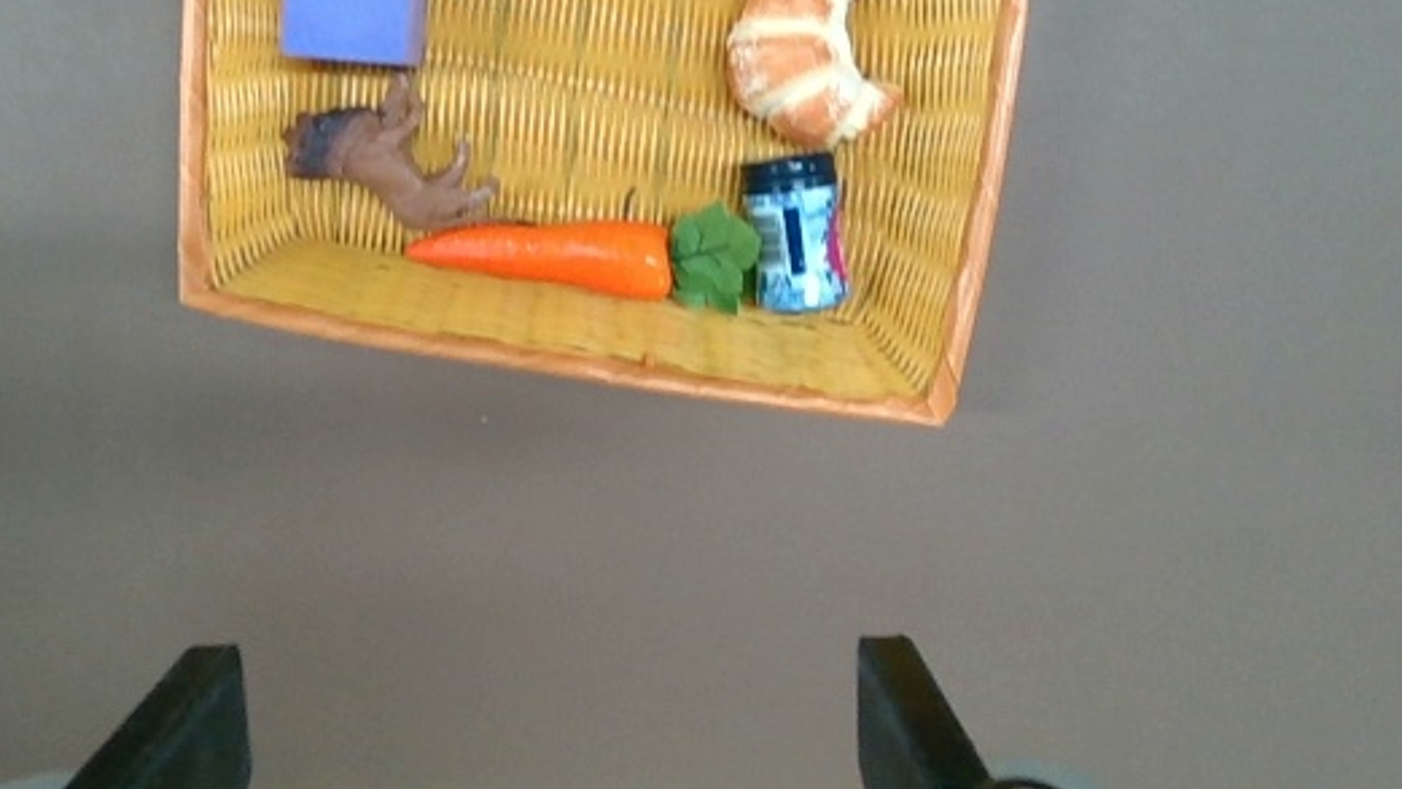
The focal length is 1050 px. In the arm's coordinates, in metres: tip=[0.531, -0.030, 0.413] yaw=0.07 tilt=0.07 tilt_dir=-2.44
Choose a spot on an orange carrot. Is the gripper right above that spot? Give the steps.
Orange carrot: at (614, 257)
Where the gripper would land: (638, 277)
Offset right in the picture ≈ -0.011 m
Offset up in the picture ≈ 0.010 m
Picture right, in the arm's axes = (cos(yaw), sin(yaw)) = (cos(0.07), sin(0.07)) = (0.998, 0.070)
Picture up, in the arm's axes = (-sin(yaw), cos(yaw)) = (-0.070, 0.998)
Move = offset right × picture right + offset up × picture up = -0.011 × (0.998, 0.070) + 0.010 × (-0.070, 0.998) = (-0.012, 0.009) m
Target = tip + move = (0.531, -0.030) + (-0.012, 0.009) = (0.519, -0.021) m
Distance to move = √((-0.012)² + 0.009²) = 0.015 m
Lined up (within 0.02 m)? 0.015 < 0.02, so yes
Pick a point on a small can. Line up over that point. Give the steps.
Small can: at (789, 192)
Where the gripper would land: (638, 277)
Offset right in the picture ≈ 0.076 m
Offset up in the picture ≈ 0.044 m
Picture right, in the arm's axes = (cos(yaw), sin(yaw)) = (cos(0.07), sin(0.07)) = (0.998, 0.070)
Picture up, in the arm's axes = (-sin(yaw), cos(yaw)) = (-0.070, 0.998)
Move = offset right × picture right + offset up × picture up = 0.076 × (0.998, 0.070) + 0.044 × (-0.070, 0.998) = (0.073, 0.049) m
Target = tip + move = (0.531, -0.030) + (0.073, 0.049) = (0.604, 0.019) m
Distance to move = √(0.073² + 0.049²) = 0.088 m
Already lined up (within 0.02 m)? 0.088 ≥ 0.02, so no
